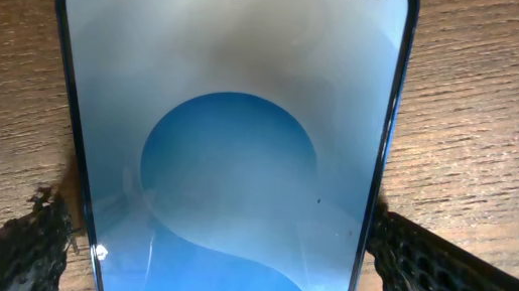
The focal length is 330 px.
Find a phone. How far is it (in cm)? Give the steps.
Position in the image: (236, 55)
Edges: (71, 122), (393, 128)
Span in pixels = √((393 − 71)² + (128 − 122)²) = 322 px
Actual span ≈ 7.6 cm
Depth = focal length × actual span / span in pixels = 330 × 7.6 / 322 = 7.8 cm
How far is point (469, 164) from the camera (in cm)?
9.1
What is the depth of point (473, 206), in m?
0.095
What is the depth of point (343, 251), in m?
0.089
